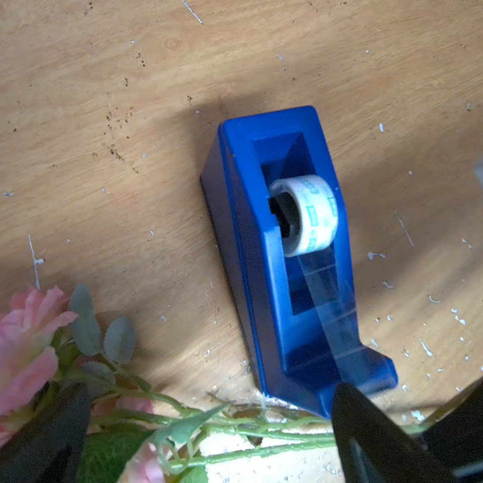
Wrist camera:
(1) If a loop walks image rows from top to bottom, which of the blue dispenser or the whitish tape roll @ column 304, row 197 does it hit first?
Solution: the whitish tape roll
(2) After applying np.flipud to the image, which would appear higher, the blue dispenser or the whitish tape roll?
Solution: the blue dispenser
